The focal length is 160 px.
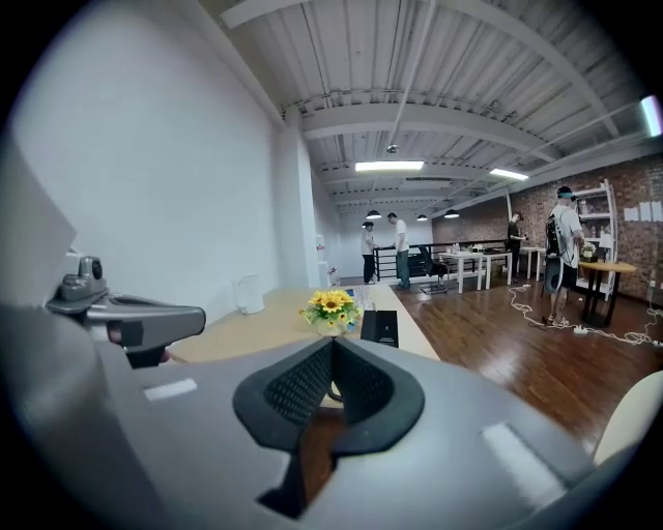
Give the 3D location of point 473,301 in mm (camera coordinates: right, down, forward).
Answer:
(2311, 713, 2055)

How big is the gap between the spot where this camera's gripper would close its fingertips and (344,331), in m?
0.519

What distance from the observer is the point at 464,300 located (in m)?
2.180

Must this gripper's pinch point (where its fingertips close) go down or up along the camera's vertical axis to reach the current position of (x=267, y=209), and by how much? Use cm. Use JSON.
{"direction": "up", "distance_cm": 51.7}

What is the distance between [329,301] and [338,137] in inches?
110.65

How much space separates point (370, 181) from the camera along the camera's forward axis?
432.8cm

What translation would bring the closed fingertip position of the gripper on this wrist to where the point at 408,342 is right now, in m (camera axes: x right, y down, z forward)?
(0.255, 0.229, 0.359)

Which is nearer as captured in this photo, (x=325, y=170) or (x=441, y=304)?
(x=441, y=304)

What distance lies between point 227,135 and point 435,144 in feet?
11.198

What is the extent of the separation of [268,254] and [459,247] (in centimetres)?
350.1

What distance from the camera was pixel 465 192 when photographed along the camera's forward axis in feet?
13.729

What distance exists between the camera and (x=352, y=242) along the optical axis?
5242mm

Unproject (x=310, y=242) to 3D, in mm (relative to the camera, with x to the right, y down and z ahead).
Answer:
(-302, -197, 1828)

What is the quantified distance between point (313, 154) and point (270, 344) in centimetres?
327.0

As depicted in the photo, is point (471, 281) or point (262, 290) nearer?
point (262, 290)

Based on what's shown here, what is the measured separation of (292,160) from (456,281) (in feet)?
13.930

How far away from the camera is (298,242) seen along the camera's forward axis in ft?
5.202

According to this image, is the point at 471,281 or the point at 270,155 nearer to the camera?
the point at 270,155

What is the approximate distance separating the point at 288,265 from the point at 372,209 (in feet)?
14.070

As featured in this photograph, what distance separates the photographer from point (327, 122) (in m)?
1.607

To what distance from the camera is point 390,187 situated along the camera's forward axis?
4635mm

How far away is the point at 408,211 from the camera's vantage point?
16.341 feet

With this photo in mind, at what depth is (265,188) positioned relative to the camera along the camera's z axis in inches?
51.91

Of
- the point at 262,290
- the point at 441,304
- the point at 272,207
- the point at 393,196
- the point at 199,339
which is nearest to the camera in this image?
the point at 199,339

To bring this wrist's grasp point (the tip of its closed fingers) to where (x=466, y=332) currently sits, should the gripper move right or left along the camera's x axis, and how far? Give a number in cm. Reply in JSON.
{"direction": "right", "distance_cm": 149.4}

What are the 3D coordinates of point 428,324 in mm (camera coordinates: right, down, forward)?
(1174, 829, 1723)

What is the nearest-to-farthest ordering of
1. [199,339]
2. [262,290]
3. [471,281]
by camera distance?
[199,339]
[262,290]
[471,281]
